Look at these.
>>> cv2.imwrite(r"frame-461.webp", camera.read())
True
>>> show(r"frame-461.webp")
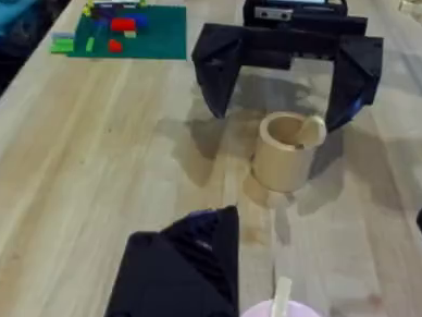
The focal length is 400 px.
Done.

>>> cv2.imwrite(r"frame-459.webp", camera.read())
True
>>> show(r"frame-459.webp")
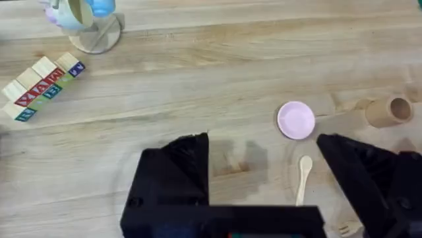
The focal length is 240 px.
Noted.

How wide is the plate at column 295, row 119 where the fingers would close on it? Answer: 7.0 centimetres
